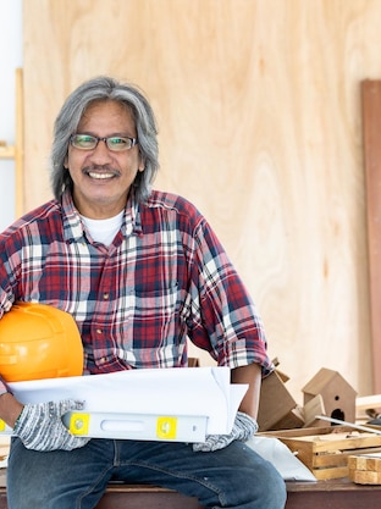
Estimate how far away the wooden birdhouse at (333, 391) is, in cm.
326.6
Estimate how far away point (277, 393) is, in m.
3.098
